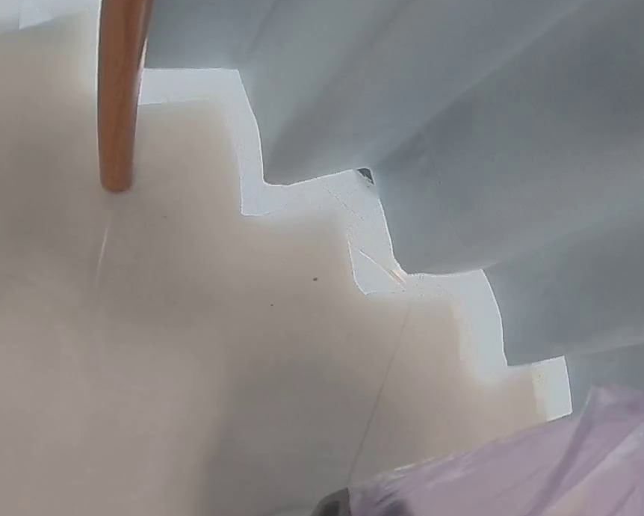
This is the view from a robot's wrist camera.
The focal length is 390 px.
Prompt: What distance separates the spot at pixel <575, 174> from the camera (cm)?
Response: Approximately 25.5 centimeters.

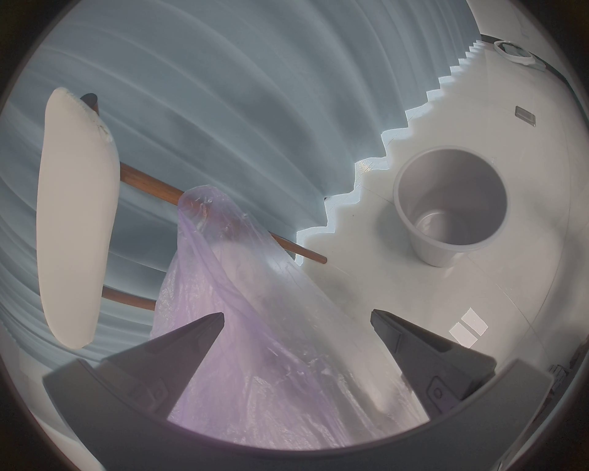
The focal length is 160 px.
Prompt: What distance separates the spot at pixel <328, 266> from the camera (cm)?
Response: Approximately 57.8 centimeters.

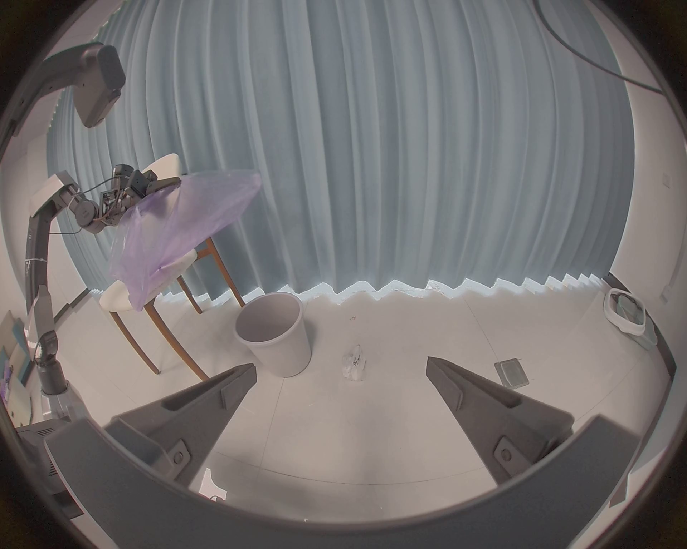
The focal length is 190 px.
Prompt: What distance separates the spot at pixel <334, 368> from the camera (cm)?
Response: Approximately 59.8 centimeters.

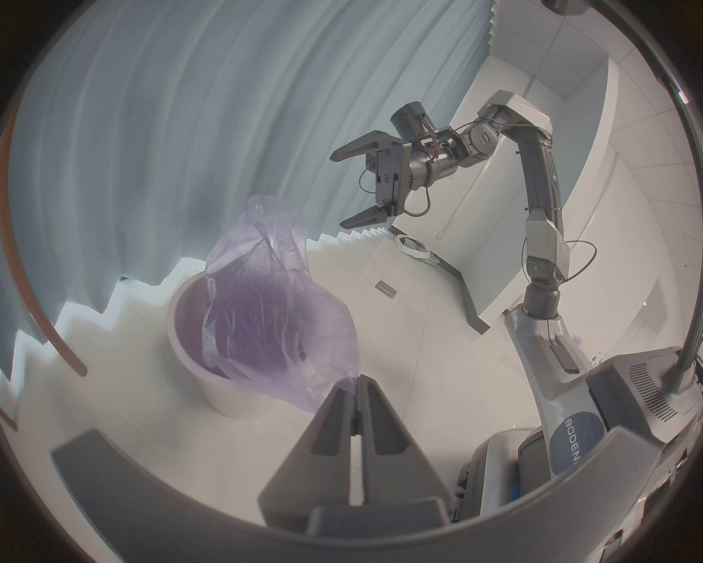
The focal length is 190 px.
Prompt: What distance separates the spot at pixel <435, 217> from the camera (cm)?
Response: Approximately 203.3 centimeters.

